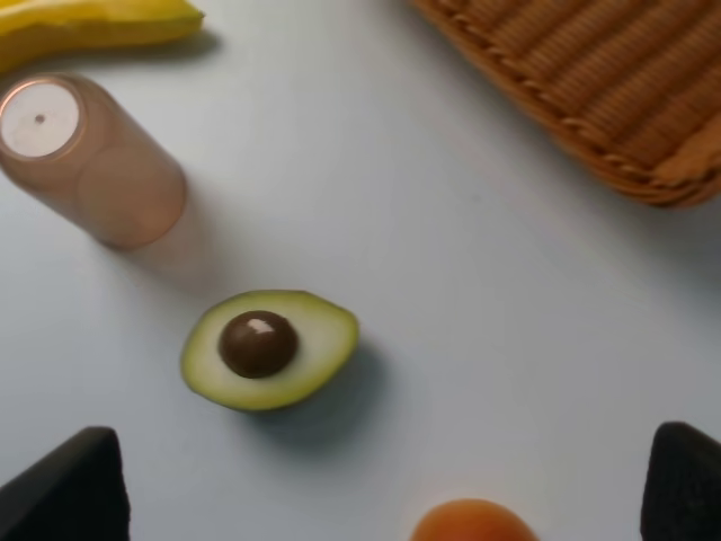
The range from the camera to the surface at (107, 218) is 0.344 m.
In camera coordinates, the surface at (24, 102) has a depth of 0.291 m.
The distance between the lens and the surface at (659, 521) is 0.114 m.
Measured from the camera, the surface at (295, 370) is 0.329 m away.
